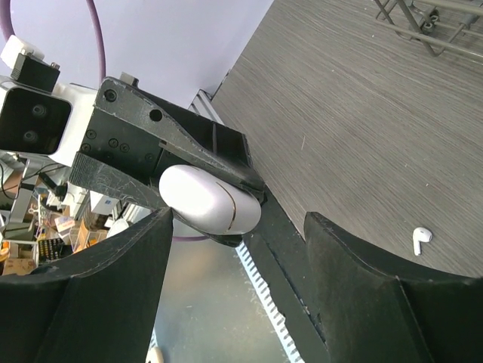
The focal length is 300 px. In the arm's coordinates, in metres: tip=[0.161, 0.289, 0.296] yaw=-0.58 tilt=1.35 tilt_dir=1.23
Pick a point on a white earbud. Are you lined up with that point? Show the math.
White earbud: at (421, 234)
Spot straight below the gripper: (237, 216)
Error right in the image: about 0.009 m
Error up in the image: about 0.026 m, ignoring height (the point only appears below the landing spot because of the viewpoint)
Image right, in the arm's axes = (cos(yaw), sin(yaw)) = (cos(-0.58), sin(-0.58)) = (0.836, -0.548)
Image up, in the arm's axes = (-sin(yaw), cos(yaw)) = (0.548, 0.836)
Move = error right * image right + error up * image up = 0.009 * (0.836, -0.548) + 0.026 * (0.548, 0.836) = (0.022, 0.017) m
New position = tip + move = (0.161, 0.289) + (0.022, 0.017) = (0.183, 0.306) m
Length of the move = sqrt(0.022^2 + 0.017^2) = 0.028 m
Lined up (within 0.02 m)? 0.028 >= 0.02, so no
